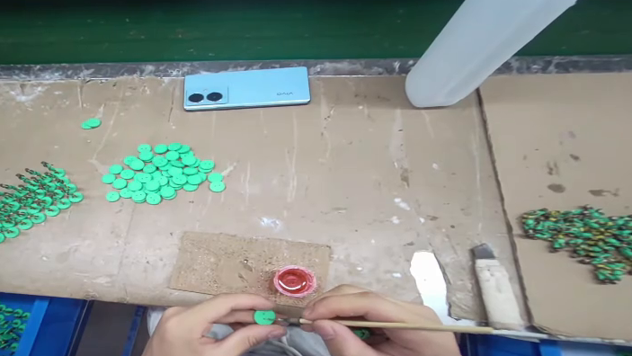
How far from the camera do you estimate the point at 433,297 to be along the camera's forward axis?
0.313 metres

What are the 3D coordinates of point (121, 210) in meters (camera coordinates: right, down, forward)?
(-0.220, 0.042, 0.285)

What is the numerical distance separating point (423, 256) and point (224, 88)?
356mm

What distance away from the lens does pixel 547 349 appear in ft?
1.390

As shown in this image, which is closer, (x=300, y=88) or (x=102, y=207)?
(x=102, y=207)

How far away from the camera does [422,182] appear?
0.390 meters

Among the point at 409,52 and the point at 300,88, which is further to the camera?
the point at 409,52

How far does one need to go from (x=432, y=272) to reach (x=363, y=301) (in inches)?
7.10

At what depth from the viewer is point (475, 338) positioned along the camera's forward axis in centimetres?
51.4

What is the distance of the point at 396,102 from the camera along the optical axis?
0.447 m

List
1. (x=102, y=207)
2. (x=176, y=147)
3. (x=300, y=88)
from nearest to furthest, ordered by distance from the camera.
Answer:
(x=102, y=207), (x=176, y=147), (x=300, y=88)

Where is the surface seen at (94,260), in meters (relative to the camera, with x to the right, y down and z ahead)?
(-0.238, 0.113, 0.245)

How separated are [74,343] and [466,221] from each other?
2.085 ft

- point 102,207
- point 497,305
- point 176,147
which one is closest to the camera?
point 102,207

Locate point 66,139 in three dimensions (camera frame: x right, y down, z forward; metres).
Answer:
(-0.320, -0.079, 0.322)

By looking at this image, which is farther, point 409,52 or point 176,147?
point 409,52

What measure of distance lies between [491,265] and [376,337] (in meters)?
0.187

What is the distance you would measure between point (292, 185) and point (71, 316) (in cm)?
47.0

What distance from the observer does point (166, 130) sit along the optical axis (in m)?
0.360

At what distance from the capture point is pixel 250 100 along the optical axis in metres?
0.401

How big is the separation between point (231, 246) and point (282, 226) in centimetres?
6.4

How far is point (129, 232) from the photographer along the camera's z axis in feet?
0.894

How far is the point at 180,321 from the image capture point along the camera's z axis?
15.9 cm
